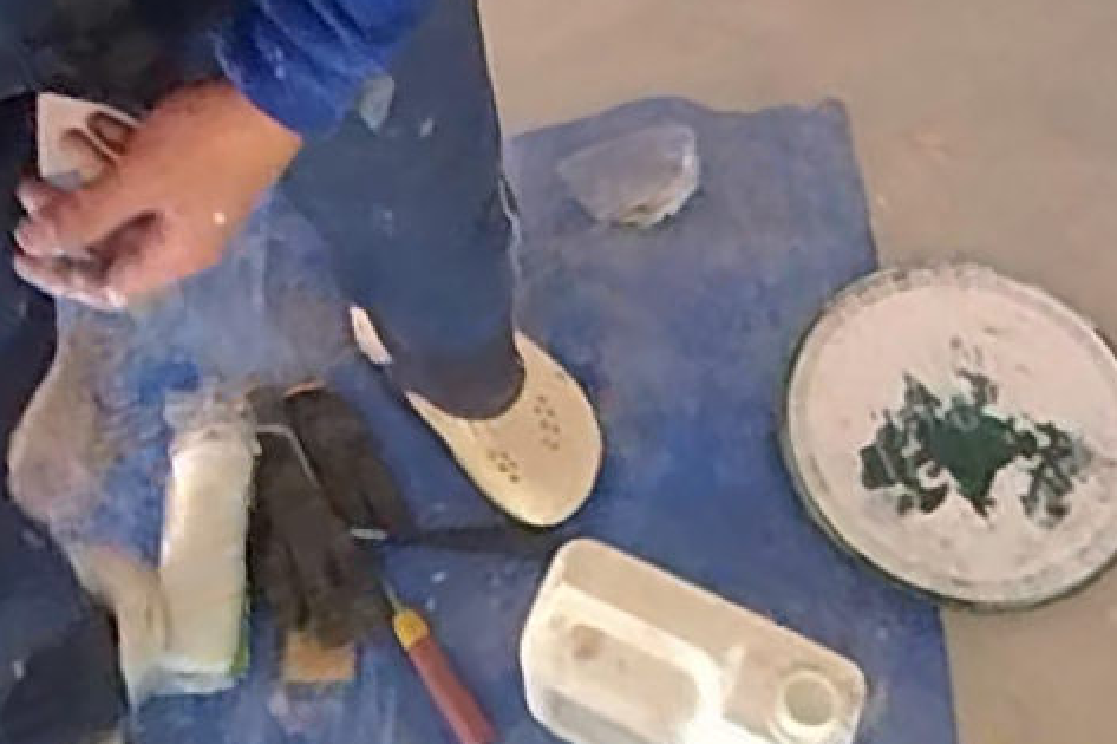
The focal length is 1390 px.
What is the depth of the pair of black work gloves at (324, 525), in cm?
111.5
